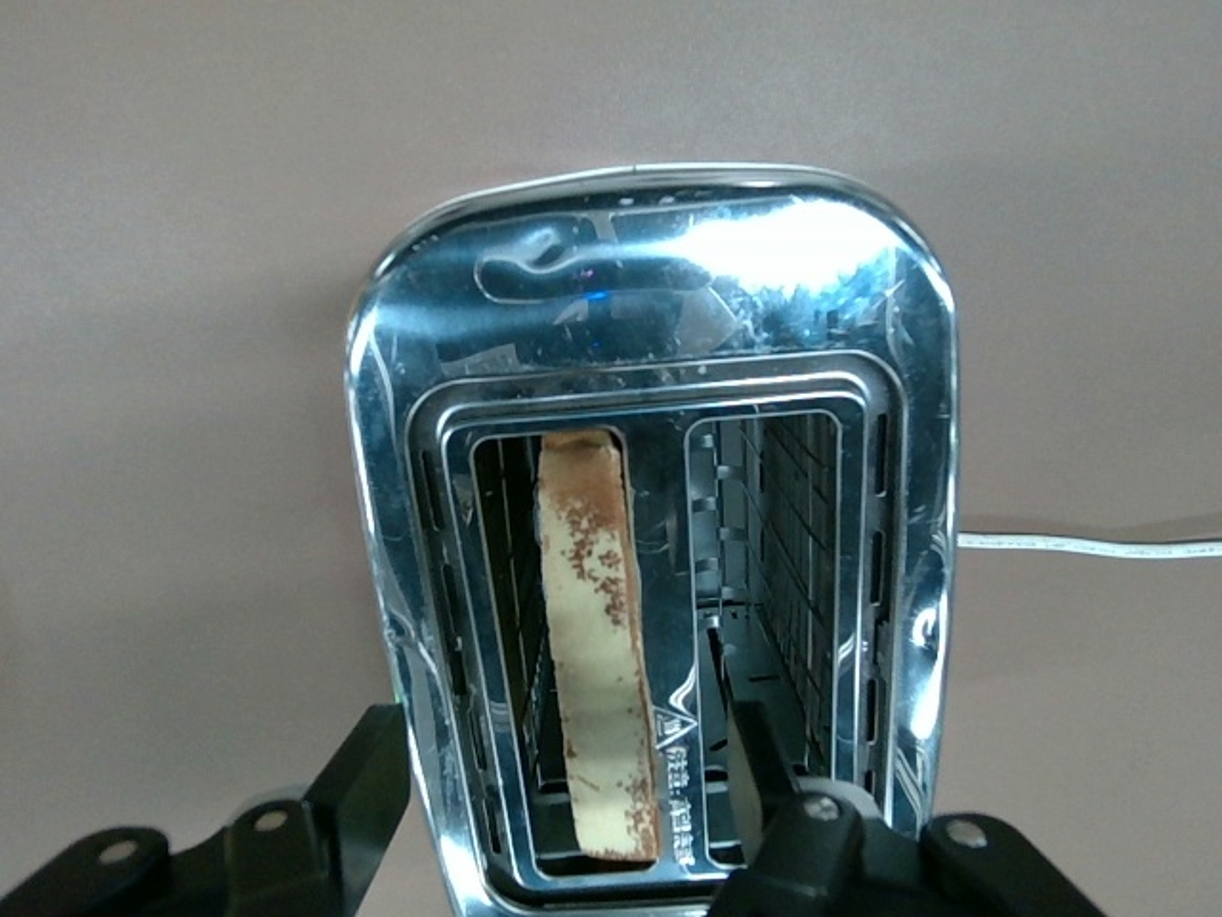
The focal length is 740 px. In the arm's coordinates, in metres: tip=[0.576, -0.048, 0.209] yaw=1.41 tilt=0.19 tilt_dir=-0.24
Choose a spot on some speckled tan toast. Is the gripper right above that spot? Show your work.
Speckled tan toast: at (594, 640)
Where the gripper would land: (567, 723)
Error right in the image ≈ 0.007 m
Error up in the image ≈ 0.020 m
Image right, in the arm's axes = (cos(yaw), sin(yaw)) = (cos(1.41), sin(1.41)) = (0.160, 0.987)
Image up, in the arm's axes = (-sin(yaw), cos(yaw)) = (-0.987, 0.160)
Move = error right × image right + error up × image up = 0.007 × (0.160, 0.987) + 0.020 × (-0.987, 0.160) = (-0.019, 0.010) m
New position = tip + move = (0.576, -0.048) + (-0.019, 0.010) = (0.557, -0.038) m
Length of the move = √((-0.019)² + 0.010²) = 0.021 m
Lined up (within 0.02 m)? 0.021 ≥ 0.02, so no
